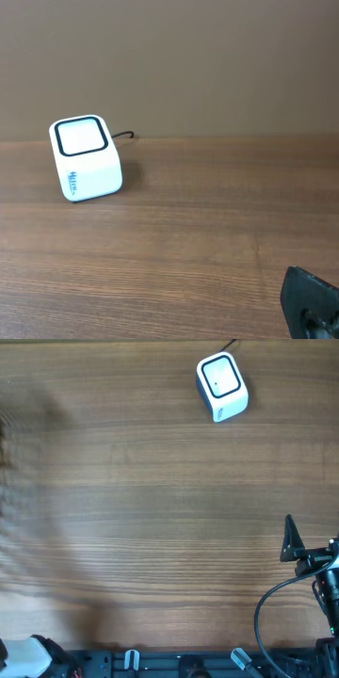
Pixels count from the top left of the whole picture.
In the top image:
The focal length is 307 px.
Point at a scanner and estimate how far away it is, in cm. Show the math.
Location: (86, 158)
Edges: (55, 163), (116, 150)
Size in the image = √((116 − 55)² + (163 − 150)²) = 62 px
True size ≈ 8.7 cm
Distance = focal length × true size / size in the image = 307 × 8.7 / 62 = 43.1 cm
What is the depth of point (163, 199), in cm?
43.2
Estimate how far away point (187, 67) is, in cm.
54.7
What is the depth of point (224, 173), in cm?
47.7
